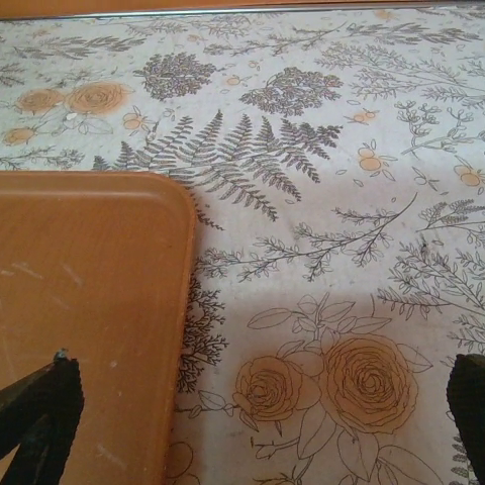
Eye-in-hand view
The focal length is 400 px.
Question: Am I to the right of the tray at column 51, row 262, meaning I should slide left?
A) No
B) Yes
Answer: B

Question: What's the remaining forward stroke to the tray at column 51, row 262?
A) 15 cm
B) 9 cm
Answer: B

